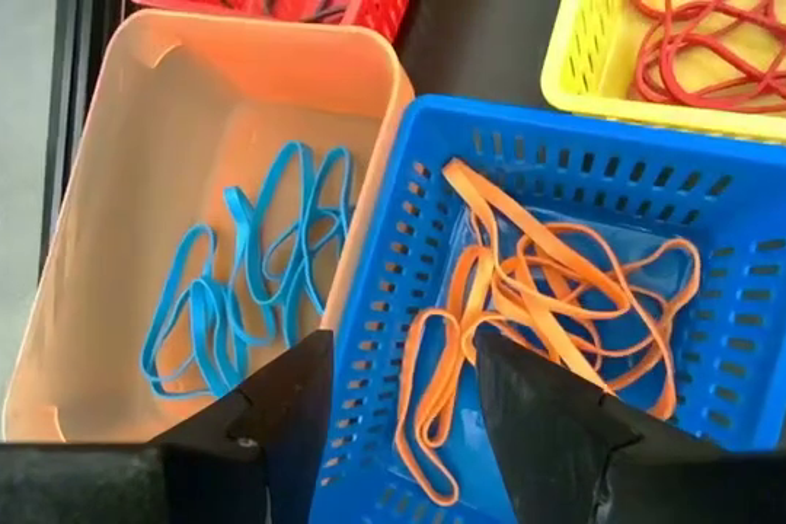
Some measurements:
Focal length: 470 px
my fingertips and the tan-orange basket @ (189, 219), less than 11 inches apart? yes
